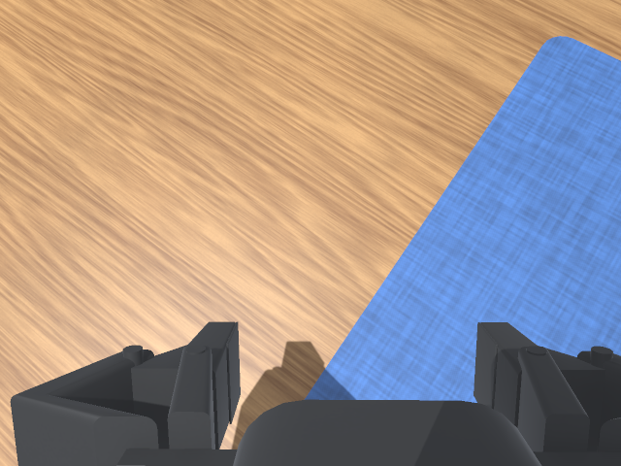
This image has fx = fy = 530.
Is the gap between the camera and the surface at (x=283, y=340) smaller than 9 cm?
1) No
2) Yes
1)
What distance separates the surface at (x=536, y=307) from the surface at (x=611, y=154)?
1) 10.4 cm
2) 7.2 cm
2)
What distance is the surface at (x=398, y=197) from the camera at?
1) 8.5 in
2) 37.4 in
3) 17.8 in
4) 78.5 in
1)
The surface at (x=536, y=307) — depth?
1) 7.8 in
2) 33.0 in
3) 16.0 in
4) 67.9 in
1)
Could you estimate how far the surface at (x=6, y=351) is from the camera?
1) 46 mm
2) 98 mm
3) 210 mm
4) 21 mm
3)
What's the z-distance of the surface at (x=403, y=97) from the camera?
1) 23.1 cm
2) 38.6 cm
1)
